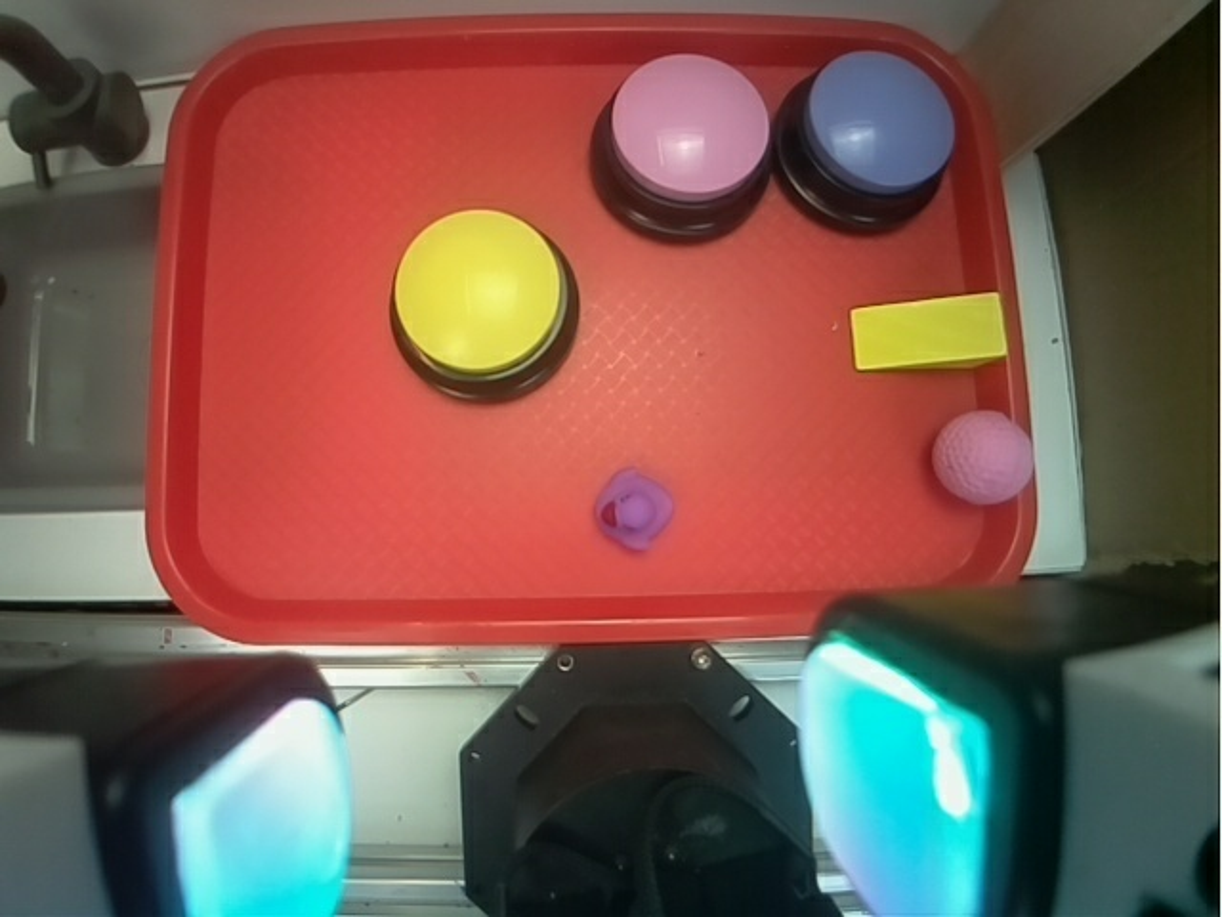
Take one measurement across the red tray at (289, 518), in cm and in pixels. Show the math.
Real size ≈ 40.5 cm
Edges: (155, 334), (1020, 324)
Size in the image = √((1020 - 155)² + (334 - 324)²) = 865 px
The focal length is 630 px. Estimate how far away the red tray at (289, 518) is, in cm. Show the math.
Depth = focal length · real size / size in the image = 630 · 40.5 / 865 = 29.5 cm
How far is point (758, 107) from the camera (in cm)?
26.9
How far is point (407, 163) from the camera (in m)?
0.30
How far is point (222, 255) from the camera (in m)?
0.30
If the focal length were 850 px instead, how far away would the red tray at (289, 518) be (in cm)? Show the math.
Depth = focal length · real size / size in the image = 850 · 40.5 / 865 = 39.8 cm
